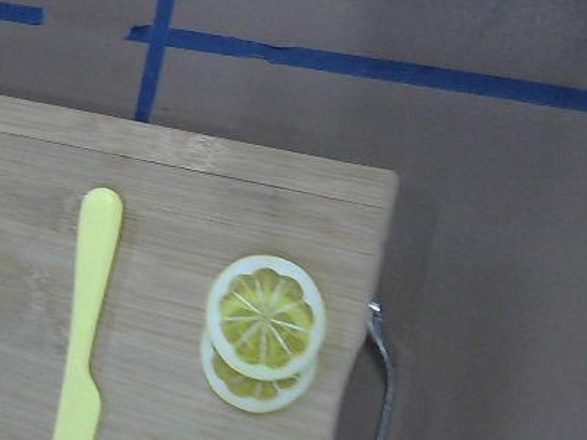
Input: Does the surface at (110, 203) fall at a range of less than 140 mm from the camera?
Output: nope
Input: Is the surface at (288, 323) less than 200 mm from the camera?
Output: nope
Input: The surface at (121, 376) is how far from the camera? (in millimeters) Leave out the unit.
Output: 343
